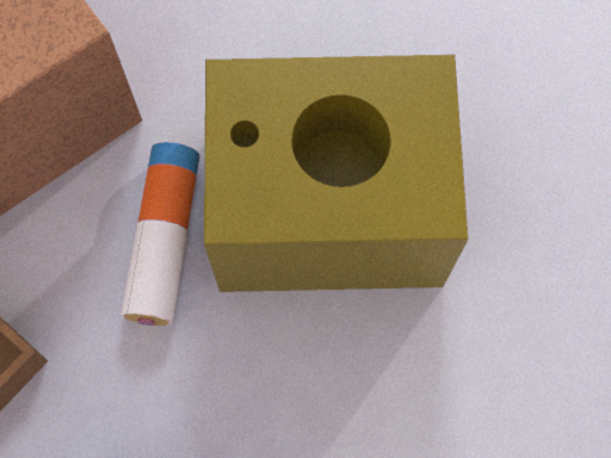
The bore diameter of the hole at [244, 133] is 0.009 m.
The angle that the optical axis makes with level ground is 73°.
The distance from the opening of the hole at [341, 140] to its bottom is 0.031 m.
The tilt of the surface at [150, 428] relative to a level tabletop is 0°.
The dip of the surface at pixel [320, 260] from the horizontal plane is 90°.
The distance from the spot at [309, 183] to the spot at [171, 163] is 0.070 m.
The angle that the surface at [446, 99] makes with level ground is 0°.
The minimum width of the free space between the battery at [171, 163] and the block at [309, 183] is 0.007 m.
